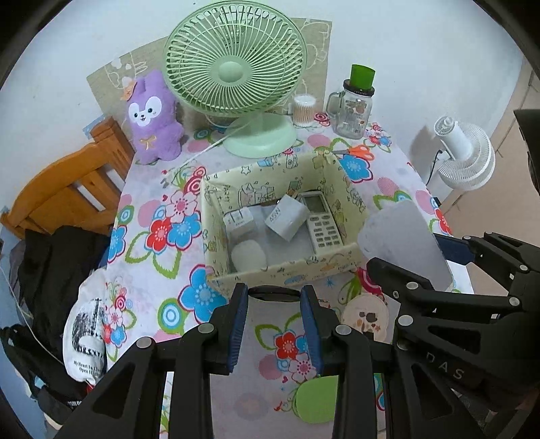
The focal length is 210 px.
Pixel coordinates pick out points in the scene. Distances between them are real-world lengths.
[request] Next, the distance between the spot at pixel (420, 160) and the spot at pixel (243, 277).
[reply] 1000 millimeters
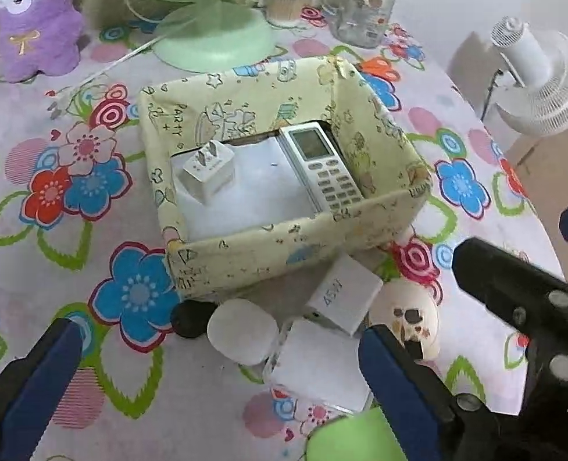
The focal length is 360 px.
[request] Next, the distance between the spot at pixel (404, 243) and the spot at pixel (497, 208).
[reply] 161 millimeters
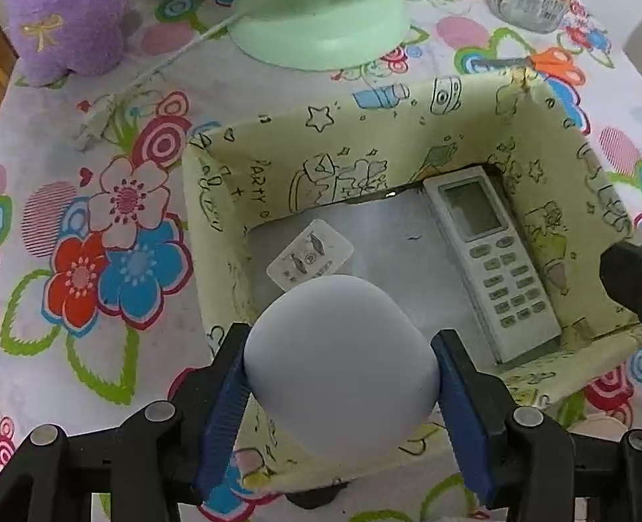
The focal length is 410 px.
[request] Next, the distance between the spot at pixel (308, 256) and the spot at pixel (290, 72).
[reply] 191 millimeters
